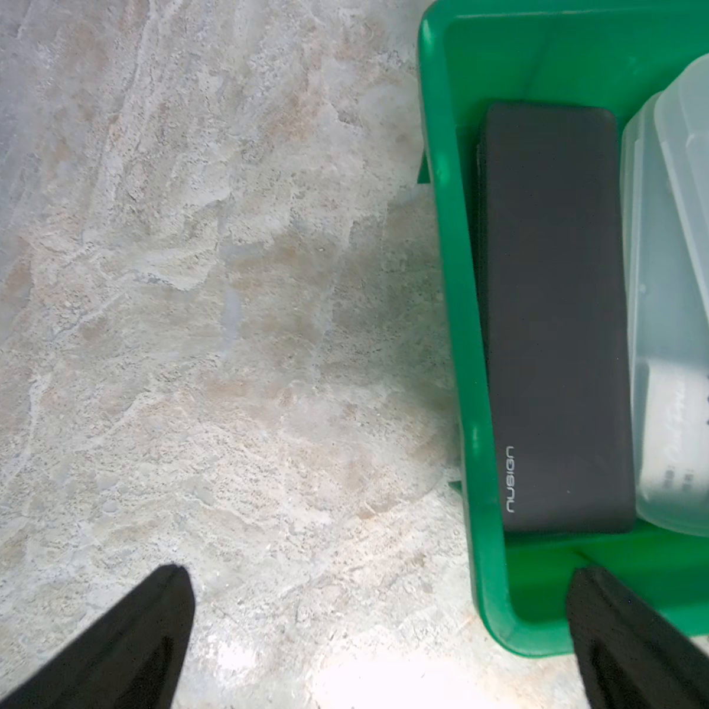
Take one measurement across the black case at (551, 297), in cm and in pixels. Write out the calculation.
Physical size: about 19.1 cm
Endpoints: (542, 105), (562, 531)
Size in the image = sqrt((562 - 542)^2 + (531 - 105)^2) = 426 px
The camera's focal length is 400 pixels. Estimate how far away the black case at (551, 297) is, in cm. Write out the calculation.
Depth = focal length * physical size / size in the image = 400 * 19.1 / 426 = 17.9 cm
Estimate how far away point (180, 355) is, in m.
0.21
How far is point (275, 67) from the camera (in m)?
0.23
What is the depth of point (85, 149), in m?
0.22
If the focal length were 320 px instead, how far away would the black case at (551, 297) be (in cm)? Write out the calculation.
Depth = focal length * physical size / size in the image = 320 * 19.1 / 426 = 14.3 cm
